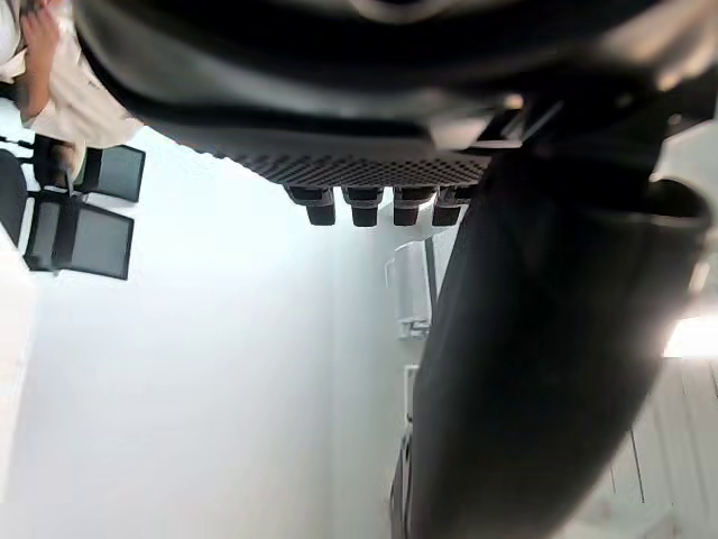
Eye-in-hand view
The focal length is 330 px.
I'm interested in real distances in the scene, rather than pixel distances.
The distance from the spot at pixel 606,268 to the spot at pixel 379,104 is 3.8 cm.
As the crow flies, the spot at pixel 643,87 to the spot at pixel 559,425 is 4.8 cm.
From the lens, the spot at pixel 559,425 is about 5.2 cm away.
